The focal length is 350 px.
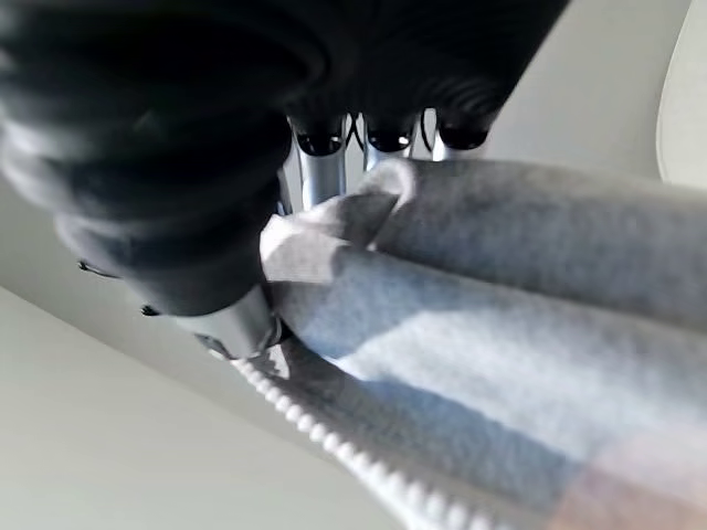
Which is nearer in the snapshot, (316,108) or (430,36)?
(430,36)

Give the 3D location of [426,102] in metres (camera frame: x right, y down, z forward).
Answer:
(0.019, -0.038, 0.075)

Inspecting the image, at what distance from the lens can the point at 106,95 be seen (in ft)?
0.143

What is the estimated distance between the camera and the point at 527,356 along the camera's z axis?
70 millimetres

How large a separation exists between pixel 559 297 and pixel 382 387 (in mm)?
44

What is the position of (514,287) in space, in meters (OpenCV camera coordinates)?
(0.039, 0.001, 0.077)

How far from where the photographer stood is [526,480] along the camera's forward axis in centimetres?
6.9

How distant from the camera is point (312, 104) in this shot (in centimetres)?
7.9

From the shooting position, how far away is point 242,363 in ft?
0.332

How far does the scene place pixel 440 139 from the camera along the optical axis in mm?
110

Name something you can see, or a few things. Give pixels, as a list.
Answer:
- ribbed hem (349, 454)

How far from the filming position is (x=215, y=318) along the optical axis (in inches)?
3.28

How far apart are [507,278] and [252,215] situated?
57 millimetres

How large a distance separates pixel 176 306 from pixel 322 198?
7.6cm

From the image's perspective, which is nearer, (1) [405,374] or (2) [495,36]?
(2) [495,36]

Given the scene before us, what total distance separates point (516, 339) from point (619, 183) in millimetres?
40

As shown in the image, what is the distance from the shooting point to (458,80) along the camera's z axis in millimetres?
68
